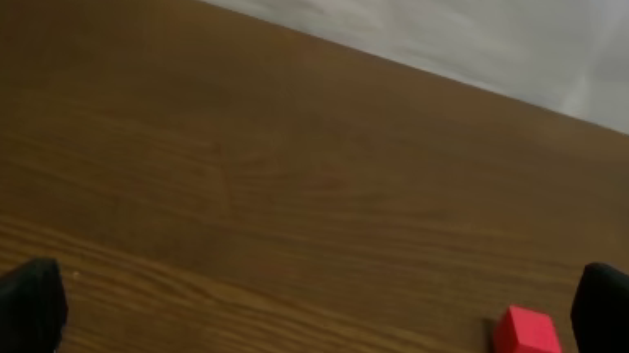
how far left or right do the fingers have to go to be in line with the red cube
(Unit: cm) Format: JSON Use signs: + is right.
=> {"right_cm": 11.7}
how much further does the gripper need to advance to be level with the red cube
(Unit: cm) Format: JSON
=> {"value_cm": 13.4}
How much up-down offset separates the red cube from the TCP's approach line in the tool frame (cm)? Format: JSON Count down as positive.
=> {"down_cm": 18.4}
